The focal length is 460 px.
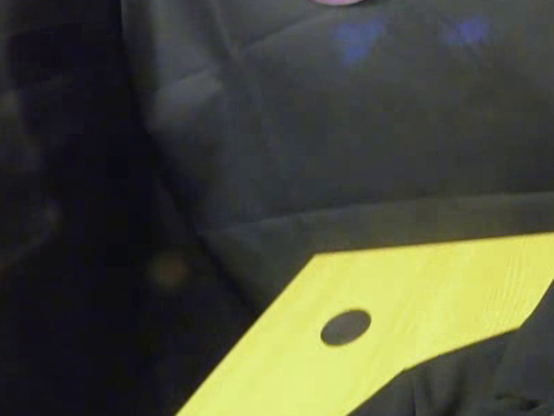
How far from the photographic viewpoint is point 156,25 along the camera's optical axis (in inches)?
32.83

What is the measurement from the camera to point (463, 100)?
0.54 meters

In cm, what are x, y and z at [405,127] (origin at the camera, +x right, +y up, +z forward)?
(17.2, 13.0, 60.9)

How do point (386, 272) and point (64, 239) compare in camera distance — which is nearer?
point (386, 272)

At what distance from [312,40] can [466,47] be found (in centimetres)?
22.6

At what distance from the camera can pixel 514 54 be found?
46.2 centimetres

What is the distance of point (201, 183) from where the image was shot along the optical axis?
93.7 cm

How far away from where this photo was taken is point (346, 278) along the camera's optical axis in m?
0.52

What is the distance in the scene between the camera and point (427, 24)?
1.710 feet

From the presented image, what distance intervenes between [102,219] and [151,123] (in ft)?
0.84

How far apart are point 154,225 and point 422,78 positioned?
61.0 cm

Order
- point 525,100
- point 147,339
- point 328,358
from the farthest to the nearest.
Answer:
point 147,339 → point 525,100 → point 328,358

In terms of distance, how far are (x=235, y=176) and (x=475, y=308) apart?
1.941 ft

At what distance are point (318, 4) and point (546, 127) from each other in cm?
37.1

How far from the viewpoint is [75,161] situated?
82.9cm

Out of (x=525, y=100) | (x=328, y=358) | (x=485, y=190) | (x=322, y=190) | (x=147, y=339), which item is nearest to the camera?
(x=328, y=358)

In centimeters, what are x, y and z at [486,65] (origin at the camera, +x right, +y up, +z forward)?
(24.0, 20.8, 49.4)

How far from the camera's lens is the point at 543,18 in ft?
1.37

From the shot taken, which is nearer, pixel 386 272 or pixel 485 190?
pixel 386 272

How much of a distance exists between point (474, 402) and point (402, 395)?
0.185 ft

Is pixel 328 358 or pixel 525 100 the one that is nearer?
pixel 328 358

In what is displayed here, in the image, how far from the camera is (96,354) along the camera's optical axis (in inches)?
30.48

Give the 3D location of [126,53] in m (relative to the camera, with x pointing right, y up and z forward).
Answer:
(-0.359, 0.389, 0.925)
